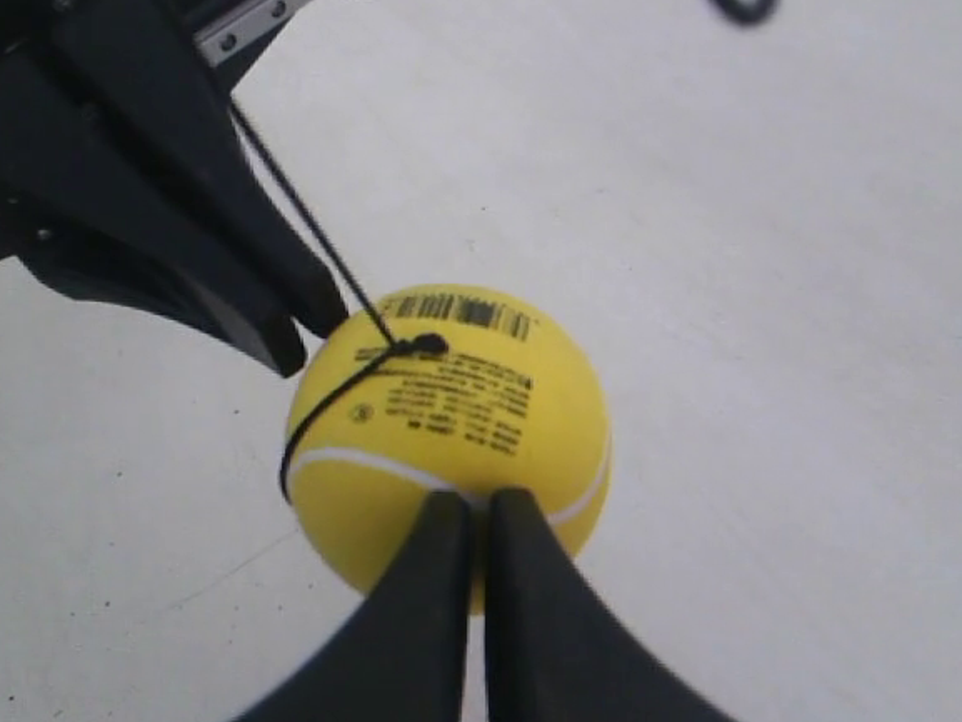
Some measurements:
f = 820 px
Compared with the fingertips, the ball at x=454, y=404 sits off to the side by 4 millimeters left.
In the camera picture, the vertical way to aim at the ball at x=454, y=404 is up.
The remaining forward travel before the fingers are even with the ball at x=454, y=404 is 5 millimeters.
